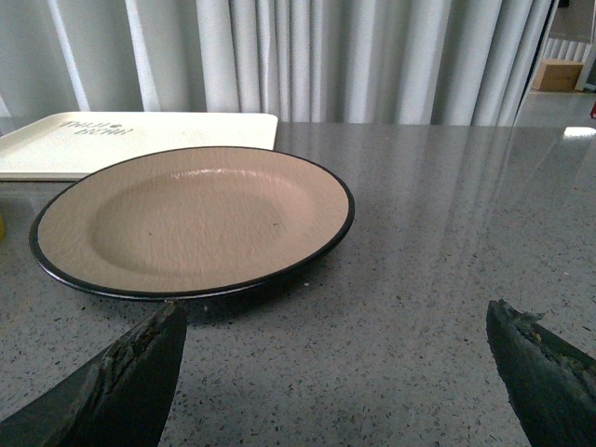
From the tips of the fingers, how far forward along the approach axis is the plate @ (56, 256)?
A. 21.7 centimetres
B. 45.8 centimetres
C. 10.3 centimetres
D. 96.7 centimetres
C. 10.3 centimetres
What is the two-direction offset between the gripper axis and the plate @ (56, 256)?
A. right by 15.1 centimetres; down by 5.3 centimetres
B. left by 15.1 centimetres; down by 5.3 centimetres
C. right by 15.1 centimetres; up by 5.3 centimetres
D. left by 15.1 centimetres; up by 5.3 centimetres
B. left by 15.1 centimetres; down by 5.3 centimetres
